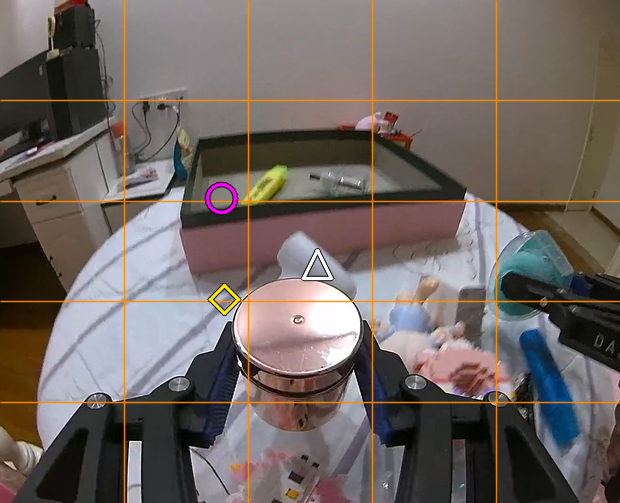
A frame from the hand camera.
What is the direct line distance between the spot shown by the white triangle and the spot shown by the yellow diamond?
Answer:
Approx. 8.1cm.
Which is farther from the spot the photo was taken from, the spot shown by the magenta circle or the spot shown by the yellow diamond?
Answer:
The spot shown by the magenta circle.
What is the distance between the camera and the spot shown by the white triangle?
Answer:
Approx. 17.9cm.
